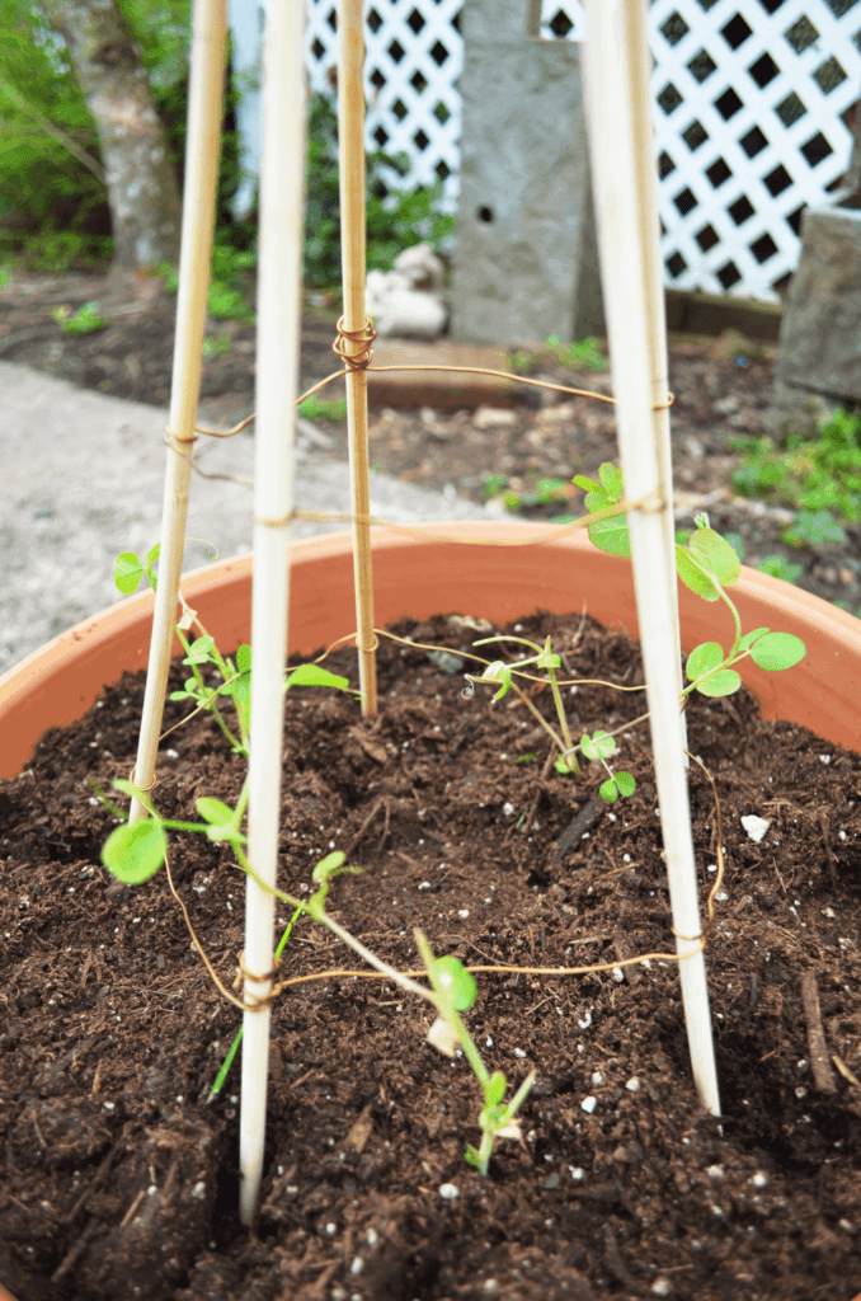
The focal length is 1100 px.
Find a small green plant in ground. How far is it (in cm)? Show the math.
Pixel: (456, 1032)
Edges: (418, 930), (485, 1173)
Size in the image = sqrt((485 - 418)^2 + (1173 - 930)^2) = 252 px
Real size: about 6.1 cm
Distance from the camera = focal length * real size / size in the image = 1100 * 6.1 / 252 = 26.6 cm
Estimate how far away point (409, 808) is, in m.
0.423
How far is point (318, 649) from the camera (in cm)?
48.8
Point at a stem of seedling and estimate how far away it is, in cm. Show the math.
Pixel: (550, 670)
Edges: (504, 637), (579, 771)
Size in the image = sqrt((579 - 504)^2 + (771 - 637)^2) = 154 px
Real size: about 5.4 cm
Distance from the camera = focal length * real size / size in the image = 1100 * 5.4 / 154 = 38.6 cm
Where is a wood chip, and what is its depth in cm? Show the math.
Pixel: (815, 1036)
Edges: (805, 972), (826, 1092)
Size in the image = sqrt((826 - 805)^2 + (1092 - 972)^2) = 122 px
Real size: about 3.5 cm
Distance from the camera = focal length * real size / size in the image = 1100 * 3.5 / 122 = 31.6 cm
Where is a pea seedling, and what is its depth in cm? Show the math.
Pixel: (701, 579)
Edges: (584, 475), (768, 670)
Size in the image = sqrt((768 - 584)^2 + (670 - 475)^2) = 268 px
Real size: about 8.6 cm
Distance from the camera = focal length * real size / size in the image = 1100 * 8.6 / 268 = 35.3 cm
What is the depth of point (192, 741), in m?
0.442
